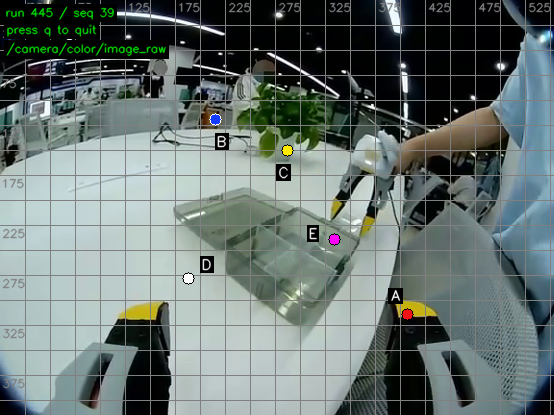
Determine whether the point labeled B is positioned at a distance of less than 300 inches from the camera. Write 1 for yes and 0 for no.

1

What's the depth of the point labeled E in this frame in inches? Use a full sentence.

The point labeled E appears at a camera distance of 11.9 inches.

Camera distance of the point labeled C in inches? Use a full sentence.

The z-distance from the camera to the point labeled C is 30.3 inches.

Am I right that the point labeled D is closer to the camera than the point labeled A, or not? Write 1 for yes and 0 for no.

0

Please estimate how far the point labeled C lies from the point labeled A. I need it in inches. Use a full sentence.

The distance separating the point labeled C and the point labeled A is roughly 29.3 inches.

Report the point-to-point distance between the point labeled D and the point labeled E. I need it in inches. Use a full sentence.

The point labeled E lies at a distance from the point labeled D of about 8.5 inches.

